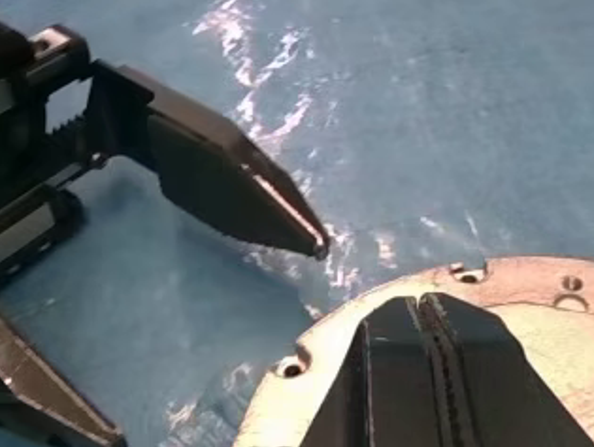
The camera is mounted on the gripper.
<question>So how far is the surface at (547, 334) from the surface at (176, 138)?</question>
<answer>0.091 metres</answer>
<question>Checking: how far is the surface at (363, 249) from my camera right now?</question>
<answer>0.178 metres</answer>
<question>For this image, determine the depth of the surface at (176, 138).</question>
<answer>0.169 metres</answer>
<question>Compared with the surface at (387, 72), is the surface at (547, 334) closer to the camera?</question>
<answer>yes</answer>
